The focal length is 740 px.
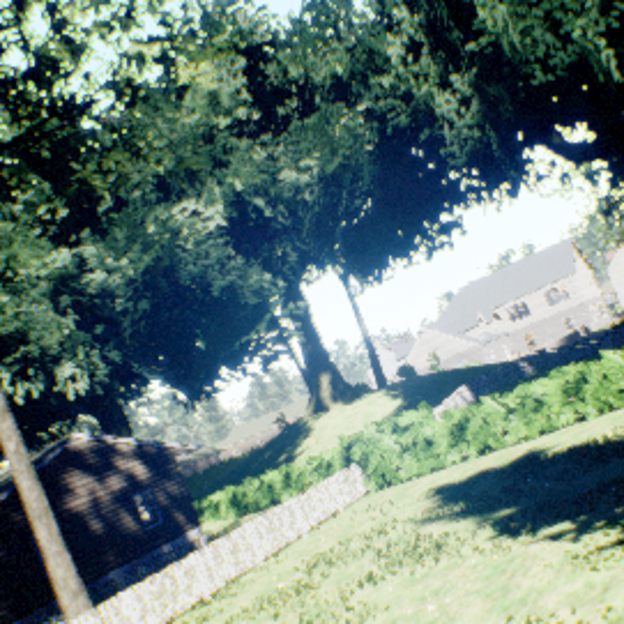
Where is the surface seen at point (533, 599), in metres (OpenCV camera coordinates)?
(3.12, 4.06, 9.84)

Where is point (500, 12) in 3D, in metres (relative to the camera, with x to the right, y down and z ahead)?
(6.14, -9.50, 23.86)

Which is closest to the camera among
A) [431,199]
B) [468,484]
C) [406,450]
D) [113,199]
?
[468,484]

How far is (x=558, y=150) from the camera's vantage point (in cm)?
3728

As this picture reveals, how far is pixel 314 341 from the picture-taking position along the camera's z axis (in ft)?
183

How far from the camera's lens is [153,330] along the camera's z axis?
43772mm

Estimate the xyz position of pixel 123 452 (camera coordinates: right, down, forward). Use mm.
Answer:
(-7985, 6157, 32232)

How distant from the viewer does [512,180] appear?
31243 millimetres

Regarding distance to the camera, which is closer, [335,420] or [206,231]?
[206,231]

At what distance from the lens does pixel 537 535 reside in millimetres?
12912

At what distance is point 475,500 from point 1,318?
26394 millimetres

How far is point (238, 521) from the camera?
4078cm

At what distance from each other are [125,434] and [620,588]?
38397 mm

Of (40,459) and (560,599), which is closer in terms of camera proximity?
(560,599)

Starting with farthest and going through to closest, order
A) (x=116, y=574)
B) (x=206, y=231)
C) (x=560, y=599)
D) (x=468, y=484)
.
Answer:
1. (x=206, y=231)
2. (x=116, y=574)
3. (x=468, y=484)
4. (x=560, y=599)

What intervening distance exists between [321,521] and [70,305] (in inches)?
763

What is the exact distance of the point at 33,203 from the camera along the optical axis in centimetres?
4313

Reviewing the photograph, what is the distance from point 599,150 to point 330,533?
79.4 ft

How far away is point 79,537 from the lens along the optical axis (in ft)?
94.8

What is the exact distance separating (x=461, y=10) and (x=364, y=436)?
19.8 m

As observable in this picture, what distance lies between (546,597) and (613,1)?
76.2 ft

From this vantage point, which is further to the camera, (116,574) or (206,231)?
(206,231)

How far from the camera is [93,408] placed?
147 feet
